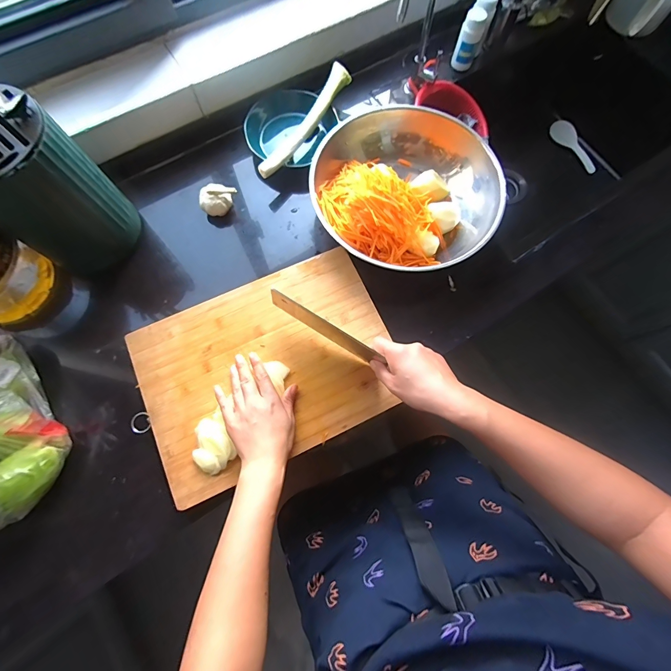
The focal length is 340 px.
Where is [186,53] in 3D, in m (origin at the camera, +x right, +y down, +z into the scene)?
(-0.256, -0.486, 0.583)

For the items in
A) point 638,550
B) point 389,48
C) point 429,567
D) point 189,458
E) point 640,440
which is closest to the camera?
point 638,550

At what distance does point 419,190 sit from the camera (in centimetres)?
57.6

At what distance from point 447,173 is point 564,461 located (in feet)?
1.588

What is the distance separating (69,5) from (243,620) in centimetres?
84.8

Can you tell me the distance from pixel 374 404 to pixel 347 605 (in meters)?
0.241

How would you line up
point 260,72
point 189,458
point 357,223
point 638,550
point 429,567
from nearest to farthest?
point 638,550 → point 429,567 → point 189,458 → point 357,223 → point 260,72

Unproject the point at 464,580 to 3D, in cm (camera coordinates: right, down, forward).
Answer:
(13.5, 25.5, 35.3)

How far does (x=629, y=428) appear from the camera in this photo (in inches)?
52.02

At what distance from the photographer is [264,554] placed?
35.6cm

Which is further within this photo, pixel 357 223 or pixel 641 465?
pixel 641 465

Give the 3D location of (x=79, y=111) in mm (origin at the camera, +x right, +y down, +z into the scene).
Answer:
(-416, -364, 549)

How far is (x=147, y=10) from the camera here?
54.1 centimetres

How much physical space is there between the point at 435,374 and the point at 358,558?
10.60 inches

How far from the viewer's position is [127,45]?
57.2 centimetres

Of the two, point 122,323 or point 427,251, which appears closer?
point 427,251

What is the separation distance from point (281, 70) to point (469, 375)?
1.350m

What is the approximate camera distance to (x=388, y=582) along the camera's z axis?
37.6 centimetres

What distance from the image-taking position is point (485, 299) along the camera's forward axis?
0.564 meters

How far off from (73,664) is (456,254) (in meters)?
1.181

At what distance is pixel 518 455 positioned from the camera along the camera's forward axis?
1.148 ft

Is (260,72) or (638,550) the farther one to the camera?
(260,72)

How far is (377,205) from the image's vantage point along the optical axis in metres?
0.502
